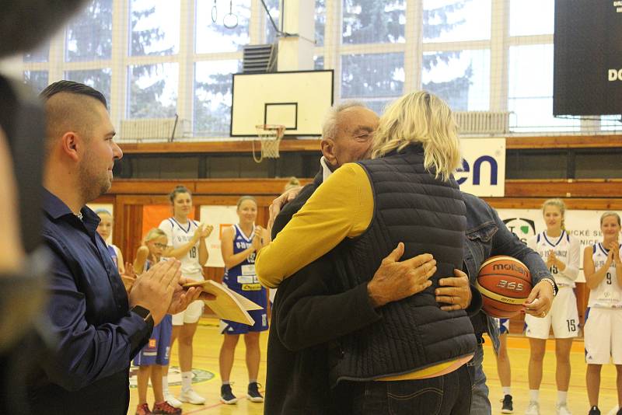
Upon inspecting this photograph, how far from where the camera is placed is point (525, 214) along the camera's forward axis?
1120cm

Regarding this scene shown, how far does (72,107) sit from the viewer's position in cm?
170

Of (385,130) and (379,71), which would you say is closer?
(385,130)

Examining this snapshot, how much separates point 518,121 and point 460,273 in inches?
429

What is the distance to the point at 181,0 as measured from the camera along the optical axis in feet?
48.9

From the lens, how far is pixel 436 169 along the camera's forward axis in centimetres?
220

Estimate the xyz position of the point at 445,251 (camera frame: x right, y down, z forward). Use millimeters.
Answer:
(441, 144, 2195)

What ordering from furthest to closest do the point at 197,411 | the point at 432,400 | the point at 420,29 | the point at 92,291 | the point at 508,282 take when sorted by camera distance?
the point at 420,29 → the point at 197,411 → the point at 508,282 → the point at 432,400 → the point at 92,291

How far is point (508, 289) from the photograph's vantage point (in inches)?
107

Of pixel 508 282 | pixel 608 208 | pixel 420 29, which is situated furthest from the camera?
pixel 420 29

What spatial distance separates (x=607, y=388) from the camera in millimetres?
7664

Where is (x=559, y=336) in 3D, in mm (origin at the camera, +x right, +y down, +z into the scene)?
(2478, 1283, 6691)

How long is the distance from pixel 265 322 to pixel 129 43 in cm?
1040

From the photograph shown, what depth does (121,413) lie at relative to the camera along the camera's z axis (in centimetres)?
181

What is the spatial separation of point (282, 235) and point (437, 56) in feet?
39.3

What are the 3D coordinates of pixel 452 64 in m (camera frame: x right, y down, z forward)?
(2.81, -2.84, 13.29)

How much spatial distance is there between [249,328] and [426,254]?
4903 millimetres

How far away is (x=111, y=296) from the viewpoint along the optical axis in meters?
1.79

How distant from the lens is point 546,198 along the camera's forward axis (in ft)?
36.9

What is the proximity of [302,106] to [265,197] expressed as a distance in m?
2.54

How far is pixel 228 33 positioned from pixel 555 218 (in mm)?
9823

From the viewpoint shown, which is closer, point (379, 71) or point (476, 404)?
point (476, 404)

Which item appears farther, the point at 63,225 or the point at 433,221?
the point at 433,221
